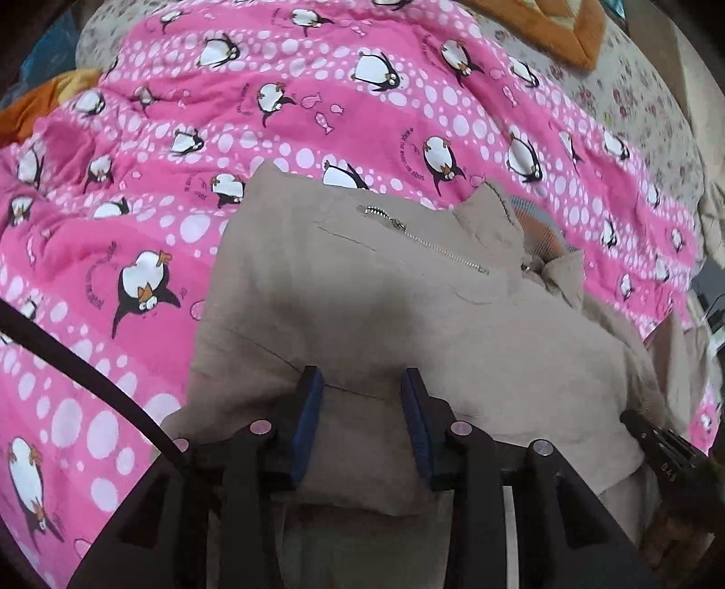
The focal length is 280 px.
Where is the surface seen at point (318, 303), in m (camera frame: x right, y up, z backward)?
(-0.020, 0.000, -0.127)

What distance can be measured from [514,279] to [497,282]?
2.1cm

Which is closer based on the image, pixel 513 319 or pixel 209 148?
pixel 513 319

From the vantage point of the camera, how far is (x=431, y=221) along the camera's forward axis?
0.651 ft

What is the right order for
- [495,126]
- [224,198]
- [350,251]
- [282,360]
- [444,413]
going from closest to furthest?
[444,413] < [282,360] < [350,251] < [224,198] < [495,126]

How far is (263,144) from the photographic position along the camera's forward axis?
0.22m

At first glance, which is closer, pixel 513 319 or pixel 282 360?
pixel 282 360

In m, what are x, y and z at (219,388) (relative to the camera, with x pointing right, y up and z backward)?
(-0.057, -0.034, -0.097)

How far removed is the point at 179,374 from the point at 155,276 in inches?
2.44

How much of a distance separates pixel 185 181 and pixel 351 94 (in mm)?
174

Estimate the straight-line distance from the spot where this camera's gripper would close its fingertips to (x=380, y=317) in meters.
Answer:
0.03

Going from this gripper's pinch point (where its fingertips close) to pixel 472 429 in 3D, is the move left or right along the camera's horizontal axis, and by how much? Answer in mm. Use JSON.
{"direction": "right", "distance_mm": 34}

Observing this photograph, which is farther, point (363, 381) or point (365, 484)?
point (363, 381)

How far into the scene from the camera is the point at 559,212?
26.2 centimetres

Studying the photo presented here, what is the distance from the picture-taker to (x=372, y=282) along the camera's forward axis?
0.14 meters

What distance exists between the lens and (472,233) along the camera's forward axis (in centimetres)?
21.6

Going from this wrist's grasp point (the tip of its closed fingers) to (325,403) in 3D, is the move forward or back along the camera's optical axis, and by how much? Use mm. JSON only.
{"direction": "back", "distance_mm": 20}

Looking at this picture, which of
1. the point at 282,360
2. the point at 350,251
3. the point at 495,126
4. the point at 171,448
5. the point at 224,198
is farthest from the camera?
the point at 495,126

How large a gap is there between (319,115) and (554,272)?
276 millimetres

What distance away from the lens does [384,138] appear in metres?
0.24

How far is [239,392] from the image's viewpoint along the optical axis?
0.326 ft

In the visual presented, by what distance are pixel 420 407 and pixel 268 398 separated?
59 mm

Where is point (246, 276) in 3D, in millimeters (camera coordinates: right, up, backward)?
(-53, 13, -120)

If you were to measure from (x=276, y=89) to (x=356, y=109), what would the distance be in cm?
8.6

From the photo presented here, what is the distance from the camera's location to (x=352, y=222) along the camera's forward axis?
0.500 ft

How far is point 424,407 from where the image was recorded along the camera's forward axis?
91 millimetres

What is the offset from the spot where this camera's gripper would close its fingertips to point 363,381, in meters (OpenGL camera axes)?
(0.000, 0.000, 0.010)
